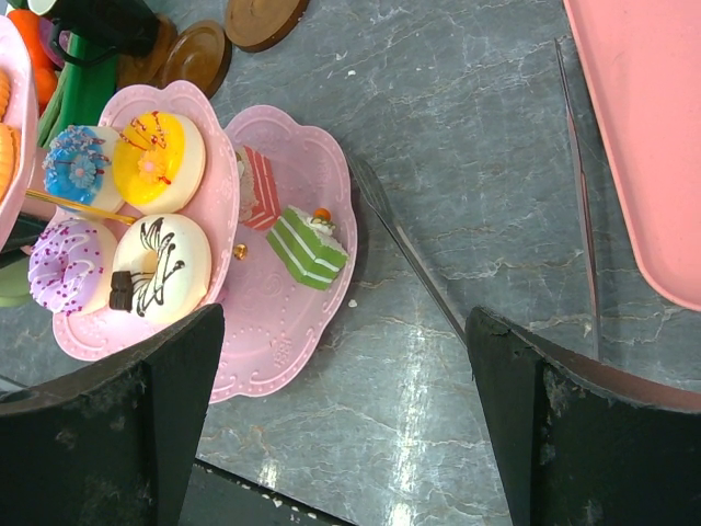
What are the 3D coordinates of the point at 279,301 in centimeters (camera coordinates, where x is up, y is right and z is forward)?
(-3.1, -5.7, 35.8)

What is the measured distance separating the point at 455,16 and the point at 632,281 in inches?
9.37

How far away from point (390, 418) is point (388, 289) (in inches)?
3.52

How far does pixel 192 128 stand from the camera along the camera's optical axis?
0.270 meters

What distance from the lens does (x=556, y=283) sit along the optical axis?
0.261 m

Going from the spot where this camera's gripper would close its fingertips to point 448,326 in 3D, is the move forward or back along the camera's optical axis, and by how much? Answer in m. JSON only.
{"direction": "forward", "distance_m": 0.139}

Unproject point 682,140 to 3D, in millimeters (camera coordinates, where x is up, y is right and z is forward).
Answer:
(70, 190, 241)

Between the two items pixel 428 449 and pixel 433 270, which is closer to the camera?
pixel 428 449

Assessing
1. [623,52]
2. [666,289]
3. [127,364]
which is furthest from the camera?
[623,52]

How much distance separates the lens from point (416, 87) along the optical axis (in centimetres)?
34.0

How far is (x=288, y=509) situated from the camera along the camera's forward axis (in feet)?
1.043

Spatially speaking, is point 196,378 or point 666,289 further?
point 666,289

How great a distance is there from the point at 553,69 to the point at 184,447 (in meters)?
0.310

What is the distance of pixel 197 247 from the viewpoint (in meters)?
0.248

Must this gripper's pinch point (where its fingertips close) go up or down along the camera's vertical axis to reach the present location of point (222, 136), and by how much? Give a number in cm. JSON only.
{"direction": "up", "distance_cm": 9.5}

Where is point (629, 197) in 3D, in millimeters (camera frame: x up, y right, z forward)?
(38, 161, 244)

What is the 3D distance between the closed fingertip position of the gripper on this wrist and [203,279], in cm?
13.0

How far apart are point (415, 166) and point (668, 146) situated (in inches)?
6.15

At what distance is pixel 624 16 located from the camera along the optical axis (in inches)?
10.58

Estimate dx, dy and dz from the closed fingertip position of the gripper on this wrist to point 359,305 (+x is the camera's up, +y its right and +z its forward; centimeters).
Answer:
(-1.3, 1.1, 17.5)

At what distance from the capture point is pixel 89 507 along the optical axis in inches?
2.94

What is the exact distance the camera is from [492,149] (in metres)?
0.298

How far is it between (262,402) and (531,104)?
0.302m

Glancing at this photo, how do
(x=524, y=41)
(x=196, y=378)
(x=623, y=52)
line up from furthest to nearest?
1. (x=524, y=41)
2. (x=623, y=52)
3. (x=196, y=378)

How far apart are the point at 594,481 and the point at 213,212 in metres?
0.246

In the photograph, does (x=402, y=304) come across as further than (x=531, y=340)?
Yes

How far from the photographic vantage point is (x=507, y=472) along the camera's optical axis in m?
0.113
